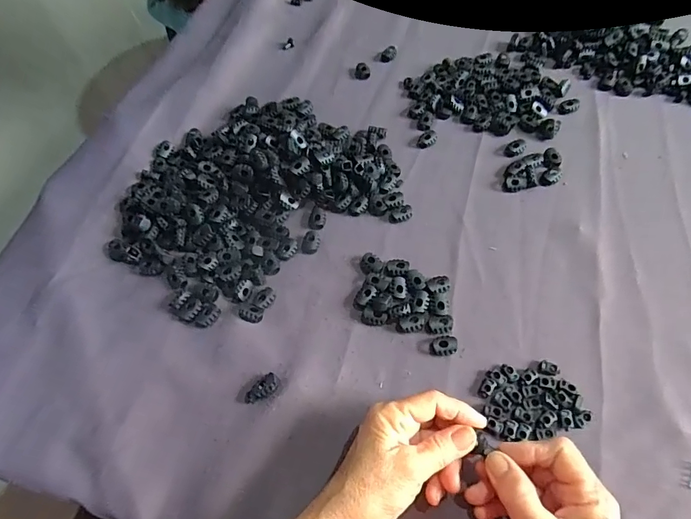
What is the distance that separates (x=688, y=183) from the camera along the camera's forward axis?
0.433 m

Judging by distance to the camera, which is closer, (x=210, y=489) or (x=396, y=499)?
(x=396, y=499)

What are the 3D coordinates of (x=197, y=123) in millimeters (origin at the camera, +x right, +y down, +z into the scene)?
(-179, -165, 527)

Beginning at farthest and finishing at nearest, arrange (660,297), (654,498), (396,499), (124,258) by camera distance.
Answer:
1. (124,258)
2. (660,297)
3. (654,498)
4. (396,499)

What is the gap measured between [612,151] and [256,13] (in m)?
0.513

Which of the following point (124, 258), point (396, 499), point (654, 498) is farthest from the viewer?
point (124, 258)

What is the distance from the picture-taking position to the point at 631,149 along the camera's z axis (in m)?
0.464

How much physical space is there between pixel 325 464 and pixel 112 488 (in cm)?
16.3

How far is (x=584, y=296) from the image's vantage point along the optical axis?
0.384 meters

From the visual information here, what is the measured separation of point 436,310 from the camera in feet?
1.245

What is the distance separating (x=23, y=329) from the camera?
0.398 m

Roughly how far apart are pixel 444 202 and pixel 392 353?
0.563 feet

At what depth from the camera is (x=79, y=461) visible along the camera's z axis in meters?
0.344

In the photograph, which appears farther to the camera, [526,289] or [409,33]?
[409,33]

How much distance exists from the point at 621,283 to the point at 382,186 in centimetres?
24.6

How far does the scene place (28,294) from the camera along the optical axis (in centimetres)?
41.3

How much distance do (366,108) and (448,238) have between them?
0.206m

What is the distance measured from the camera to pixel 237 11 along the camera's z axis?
2.090 ft

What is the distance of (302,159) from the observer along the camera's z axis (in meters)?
0.442

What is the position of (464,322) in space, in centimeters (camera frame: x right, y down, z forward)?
(10.6, 5.6, 38.0)

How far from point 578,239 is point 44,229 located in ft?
1.765

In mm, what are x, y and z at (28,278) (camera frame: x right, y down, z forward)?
(-302, 18, 421)
